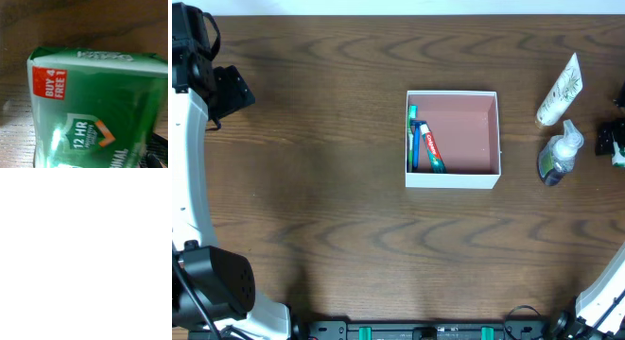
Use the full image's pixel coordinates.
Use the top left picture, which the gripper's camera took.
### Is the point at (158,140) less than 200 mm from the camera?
Yes.

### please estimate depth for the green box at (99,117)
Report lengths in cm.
That's 5.9 cm.

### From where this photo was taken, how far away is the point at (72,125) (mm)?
60 mm from the camera.

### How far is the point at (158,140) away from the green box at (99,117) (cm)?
Estimated: 4.1 cm.

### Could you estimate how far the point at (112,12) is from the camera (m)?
That's 0.068 m.

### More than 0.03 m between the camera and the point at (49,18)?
Yes.

